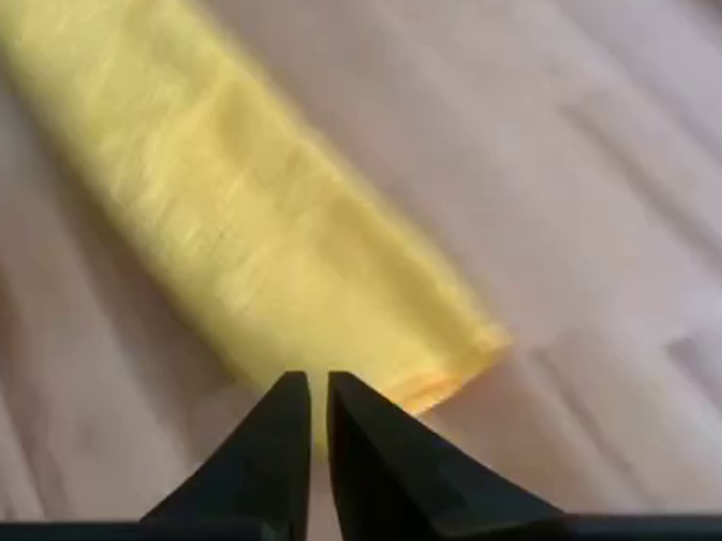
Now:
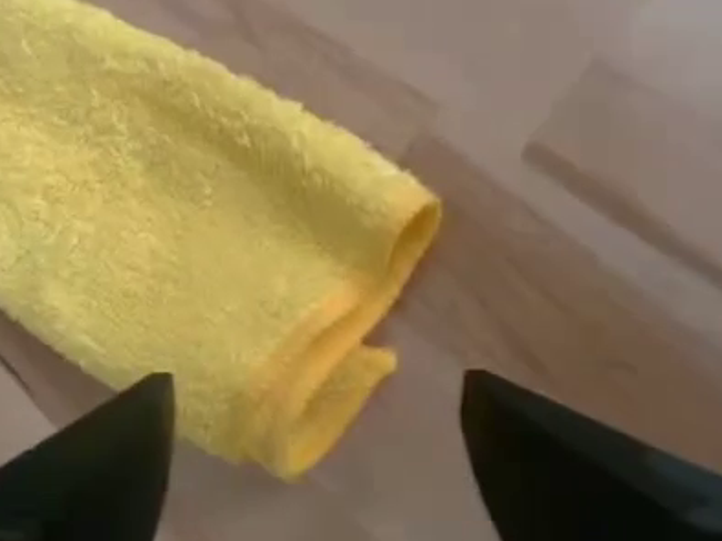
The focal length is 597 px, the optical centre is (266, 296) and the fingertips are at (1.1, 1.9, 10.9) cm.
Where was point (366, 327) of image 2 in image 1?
[437, 401]
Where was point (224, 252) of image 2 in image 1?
[361, 313]
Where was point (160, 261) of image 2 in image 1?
[313, 297]
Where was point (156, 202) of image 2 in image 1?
[319, 264]
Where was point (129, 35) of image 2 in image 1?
[332, 170]
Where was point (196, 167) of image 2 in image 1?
[356, 258]
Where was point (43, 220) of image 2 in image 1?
[224, 230]
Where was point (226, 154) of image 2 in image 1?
[380, 262]
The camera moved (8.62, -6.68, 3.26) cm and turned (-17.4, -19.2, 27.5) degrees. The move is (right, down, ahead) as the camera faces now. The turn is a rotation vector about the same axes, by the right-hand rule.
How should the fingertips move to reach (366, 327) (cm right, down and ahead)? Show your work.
Same point in image 1: (437, 401)
Lens distortion: small
Without the rotation = (437, 401) rotated by (17.4, 19.2, -27.5) degrees = (675, 62)
Disparity in x = 675 - 366 = 309 px
Pixels from centre = 675 - 266 = 409 px
Depth = (focal length × move right - pixels from centre × move ahead) / disparity = (597 × 8.62 - 409 × 3.26) / 309 = (5146.14 - 1333.34) / 309 = 3812.8 / 309 = 12.3 cm
Right of the camera = (x - centre x) × depth / focal length = (366 - 266) × 12.3 / 597 = 2.1 cm
Down from the camera = (y - centre y) × depth / focal length = (327 - 296) × 12.3 / 597 = 0.6 cm
From the fingertips = (right, down, depth) - fingertips = (2.1, 0.6, 12.3) - (1.1, 1.9, 10.9) = (1.0, -1.3, 1.4) cm
Between the fingers? no
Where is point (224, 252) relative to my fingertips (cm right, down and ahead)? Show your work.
Same point in image 1: (361, 313)
Lens distortion: small
Without the rotation = (361, 313) rotated by (17.4, 19.2, -27.5) degrees = (540, 15)
Disparity in x = 540 - 224 = 316 px
Pixels from centre = 540 - 266 = 274 px
Depth = (focal length × move right - pixels from centre × move ahead) / disparity = (597 × 8.62 - 274 × 3.26) / 316 = (5146.14 - 893.24) / 316 = 4252.9 / 316 = 13.5 cm
Right of the camera = (x - centre x) × depth / focal length = (224 - 266) × 13.5 / 597 = -0.9 cm
Down from the camera = (y - centre y) × depth / focal length = (252 - 296) × 13.5 / 597 = -1.0 cm
From the fingertips = (right, down, depth) - fingertips = (-0.9, -1.0, 13.5) - (1.1, 1.9, 10.9) = (-2.0, -2.9, 2.6) cm
Between the fingers? no
